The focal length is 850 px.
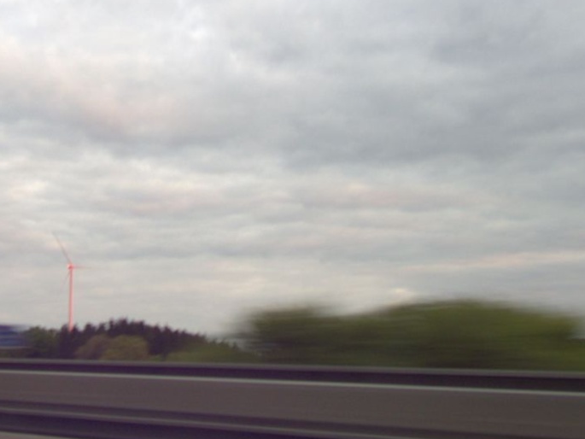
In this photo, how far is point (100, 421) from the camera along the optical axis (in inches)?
274

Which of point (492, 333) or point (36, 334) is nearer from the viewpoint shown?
point (492, 333)

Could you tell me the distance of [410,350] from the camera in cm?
2233

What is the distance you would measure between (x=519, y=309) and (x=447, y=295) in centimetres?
185

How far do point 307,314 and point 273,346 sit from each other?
141 cm

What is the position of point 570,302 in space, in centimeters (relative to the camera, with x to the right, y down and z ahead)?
(706, 223, 2487)

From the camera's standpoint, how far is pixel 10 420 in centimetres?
757

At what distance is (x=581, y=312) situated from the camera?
2414cm

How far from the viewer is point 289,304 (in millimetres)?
22757

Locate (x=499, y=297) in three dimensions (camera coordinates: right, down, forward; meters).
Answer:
(5.37, 2.12, 24.99)

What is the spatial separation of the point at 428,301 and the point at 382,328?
1628 mm

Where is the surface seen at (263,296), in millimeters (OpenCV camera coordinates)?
(-769, 1944, 22796)

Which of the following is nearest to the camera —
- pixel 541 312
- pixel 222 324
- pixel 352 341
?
pixel 352 341

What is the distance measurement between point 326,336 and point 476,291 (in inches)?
177

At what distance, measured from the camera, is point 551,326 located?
22.8 metres

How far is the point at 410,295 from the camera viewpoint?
23.7m

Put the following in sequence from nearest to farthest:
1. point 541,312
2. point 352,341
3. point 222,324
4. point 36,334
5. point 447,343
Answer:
1. point 447,343
2. point 352,341
3. point 222,324
4. point 541,312
5. point 36,334

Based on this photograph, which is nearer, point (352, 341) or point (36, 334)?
point (352, 341)

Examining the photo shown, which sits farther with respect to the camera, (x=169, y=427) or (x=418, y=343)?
(x=418, y=343)

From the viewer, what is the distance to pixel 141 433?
692 cm

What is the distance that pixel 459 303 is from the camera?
81.5 feet

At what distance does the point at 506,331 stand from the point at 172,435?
15.7 meters

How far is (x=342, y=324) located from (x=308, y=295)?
109 centimetres
